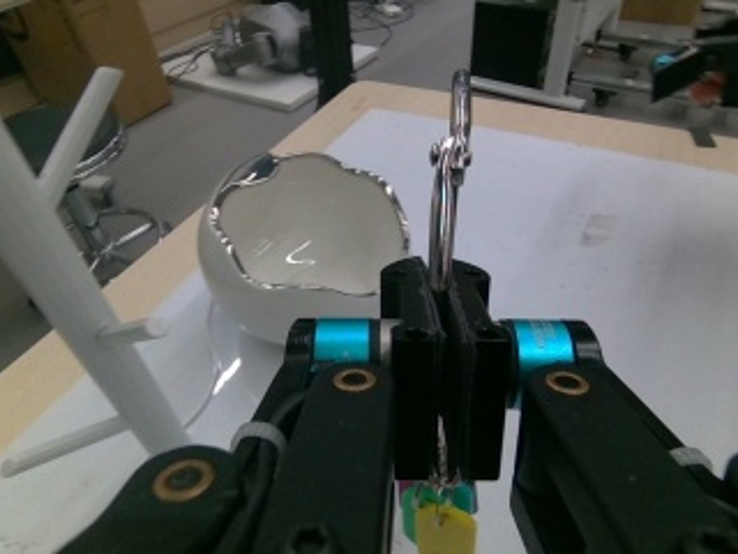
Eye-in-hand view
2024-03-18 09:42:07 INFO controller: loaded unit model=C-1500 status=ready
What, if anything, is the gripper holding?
It is holding a silver metal clip with small coloured tags hanging from it.
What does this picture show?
A black robotic gripper holds a silver metal clip with colourful tags hanging below it, over a white-covered table with a white, silver-rimmed bowl and a white pegged stand.
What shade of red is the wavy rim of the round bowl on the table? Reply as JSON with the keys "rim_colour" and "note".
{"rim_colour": "silver", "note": "The bowl's wavy rim is silver, not red."}
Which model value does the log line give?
C-1500
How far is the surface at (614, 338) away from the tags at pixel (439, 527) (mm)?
Roughly 305 millimetres in a straight line.
